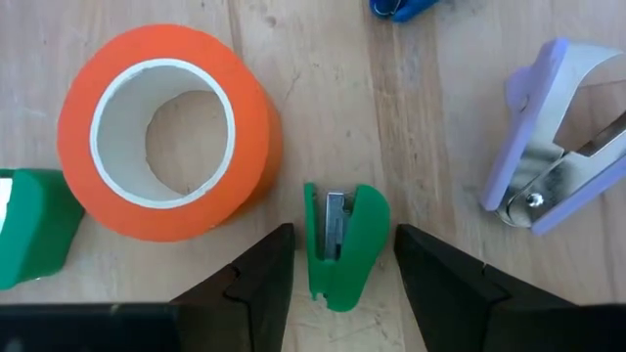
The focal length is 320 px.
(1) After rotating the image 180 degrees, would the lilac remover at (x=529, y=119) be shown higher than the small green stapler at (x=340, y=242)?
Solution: no
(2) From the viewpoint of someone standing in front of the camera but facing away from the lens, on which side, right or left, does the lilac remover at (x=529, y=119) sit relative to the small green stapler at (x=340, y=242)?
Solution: right
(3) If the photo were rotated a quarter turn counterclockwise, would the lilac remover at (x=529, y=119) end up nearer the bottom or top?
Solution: top
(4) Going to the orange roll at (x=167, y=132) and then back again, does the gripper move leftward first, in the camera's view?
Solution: yes
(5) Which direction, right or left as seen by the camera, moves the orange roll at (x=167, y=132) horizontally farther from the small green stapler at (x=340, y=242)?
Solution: left
